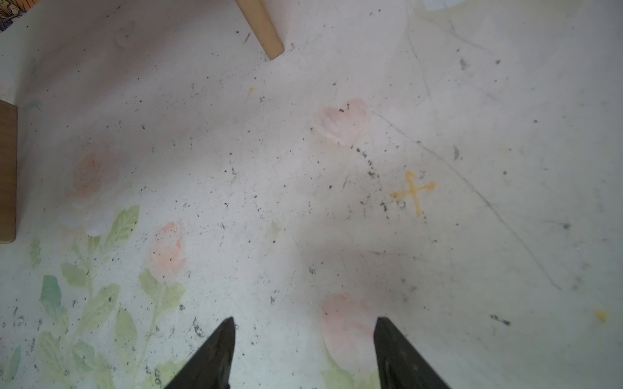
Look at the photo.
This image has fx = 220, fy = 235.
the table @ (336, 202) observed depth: 15 cm
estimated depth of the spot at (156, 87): 23 cm
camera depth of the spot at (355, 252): 14 cm
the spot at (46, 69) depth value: 31 cm
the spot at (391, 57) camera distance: 15 cm
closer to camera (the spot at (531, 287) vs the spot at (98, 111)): The spot at (531, 287)
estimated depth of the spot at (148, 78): 23 cm
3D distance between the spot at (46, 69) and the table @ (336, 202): 46 cm
